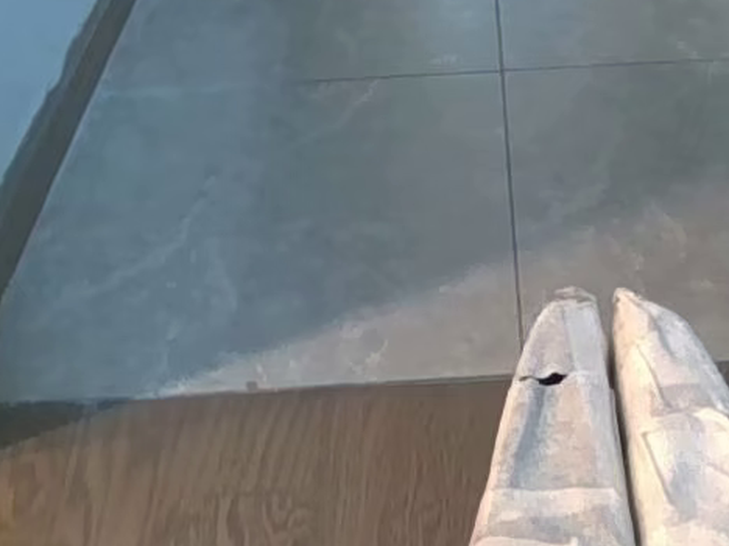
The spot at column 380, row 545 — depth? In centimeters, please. 89.2 cm
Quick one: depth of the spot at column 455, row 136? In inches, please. 54.0 in
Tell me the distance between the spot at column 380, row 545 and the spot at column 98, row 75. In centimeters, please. 96.9 cm
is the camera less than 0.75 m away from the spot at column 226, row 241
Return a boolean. false
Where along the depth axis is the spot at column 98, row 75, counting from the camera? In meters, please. 1.598 m
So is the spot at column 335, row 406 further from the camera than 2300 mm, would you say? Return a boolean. false
